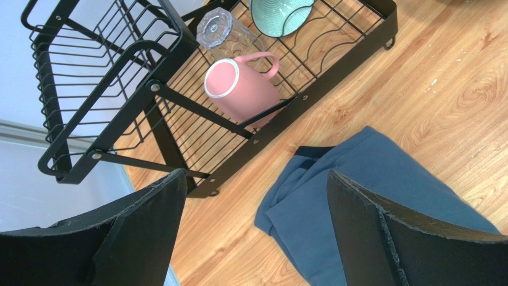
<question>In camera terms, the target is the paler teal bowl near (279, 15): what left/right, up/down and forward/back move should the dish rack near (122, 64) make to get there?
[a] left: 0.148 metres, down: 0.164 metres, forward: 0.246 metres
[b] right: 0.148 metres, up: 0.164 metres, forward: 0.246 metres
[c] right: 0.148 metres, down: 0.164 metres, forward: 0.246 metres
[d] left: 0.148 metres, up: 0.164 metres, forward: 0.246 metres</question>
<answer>[b] right: 0.148 metres, up: 0.164 metres, forward: 0.246 metres</answer>
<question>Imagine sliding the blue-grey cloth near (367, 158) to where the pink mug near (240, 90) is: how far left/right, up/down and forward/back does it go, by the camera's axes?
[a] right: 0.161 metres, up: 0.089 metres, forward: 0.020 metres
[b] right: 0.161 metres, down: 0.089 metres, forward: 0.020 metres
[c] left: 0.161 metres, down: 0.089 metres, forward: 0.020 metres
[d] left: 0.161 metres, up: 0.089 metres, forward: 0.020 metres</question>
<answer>[d] left: 0.161 metres, up: 0.089 metres, forward: 0.020 metres</answer>
